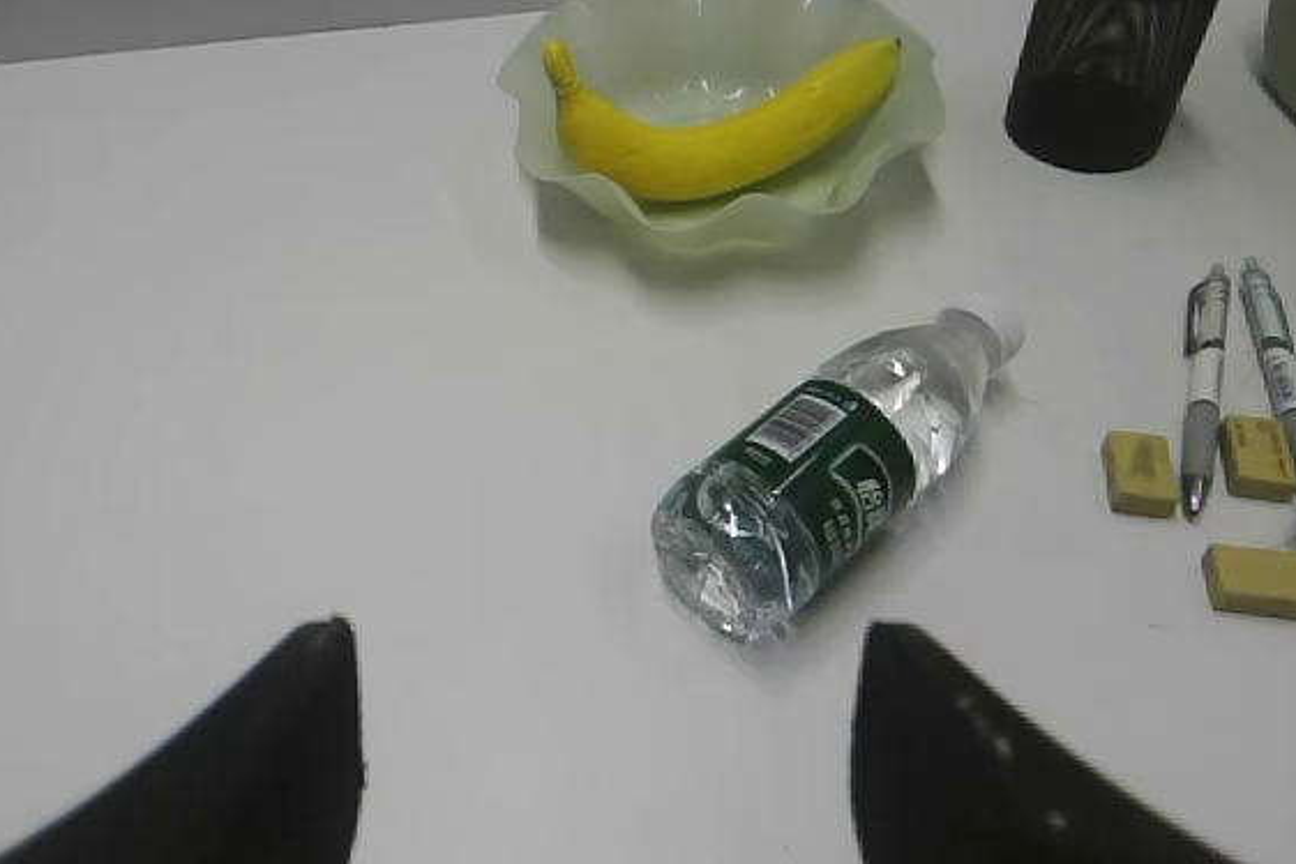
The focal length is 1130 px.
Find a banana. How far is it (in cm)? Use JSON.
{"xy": [656, 162], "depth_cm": 53.3}
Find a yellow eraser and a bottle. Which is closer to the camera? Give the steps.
Yellow eraser: at (1138, 457), depth ≈ 42.9 cm
Bottle: at (769, 519), depth ≈ 36.6 cm
Comparison: 36.6 < 42.9
Answer: bottle
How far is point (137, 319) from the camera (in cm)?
52.4
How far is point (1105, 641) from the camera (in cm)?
39.1
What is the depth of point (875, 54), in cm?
56.0
